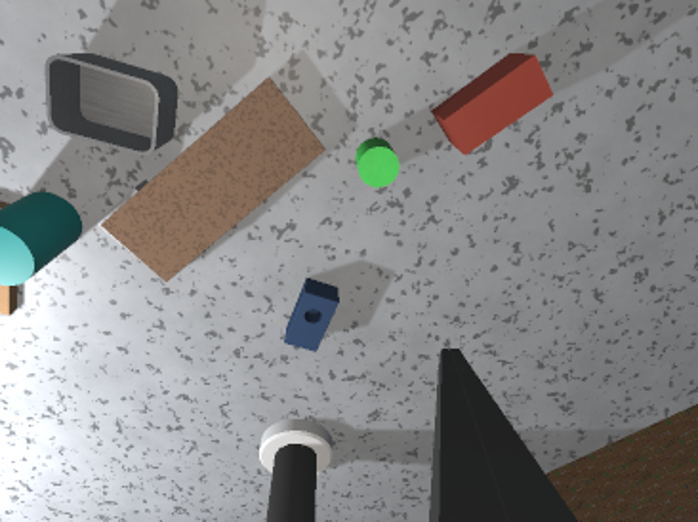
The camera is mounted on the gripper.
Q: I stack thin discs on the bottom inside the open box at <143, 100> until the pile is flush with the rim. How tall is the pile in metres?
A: Roughly 0.04 m
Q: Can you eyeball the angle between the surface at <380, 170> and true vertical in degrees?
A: Roughly 90 degrees
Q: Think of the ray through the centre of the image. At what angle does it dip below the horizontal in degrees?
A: Roughly 61 degrees
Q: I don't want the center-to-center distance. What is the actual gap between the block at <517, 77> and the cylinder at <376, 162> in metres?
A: Roughly 0.04 m
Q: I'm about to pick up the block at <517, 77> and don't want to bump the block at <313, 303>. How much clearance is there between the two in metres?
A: Roughly 0.17 m
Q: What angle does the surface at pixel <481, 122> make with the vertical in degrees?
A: Roughly 90 degrees
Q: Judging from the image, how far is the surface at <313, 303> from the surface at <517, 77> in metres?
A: Roughly 0.24 m
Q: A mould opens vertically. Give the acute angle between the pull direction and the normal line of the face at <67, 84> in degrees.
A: Roughly 90 degrees
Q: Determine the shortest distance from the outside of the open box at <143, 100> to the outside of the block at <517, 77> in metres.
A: Roughly 0.20 m
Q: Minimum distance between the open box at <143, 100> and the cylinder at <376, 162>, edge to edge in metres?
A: Roughly 0.15 m
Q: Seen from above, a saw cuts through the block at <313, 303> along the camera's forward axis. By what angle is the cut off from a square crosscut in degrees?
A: Roughly 68 degrees
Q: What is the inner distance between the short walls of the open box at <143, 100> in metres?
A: Roughly 0.07 m
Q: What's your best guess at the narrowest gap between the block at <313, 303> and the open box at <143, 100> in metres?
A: Roughly 0.17 m
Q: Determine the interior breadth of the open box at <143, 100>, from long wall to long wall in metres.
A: Roughly 0.05 m
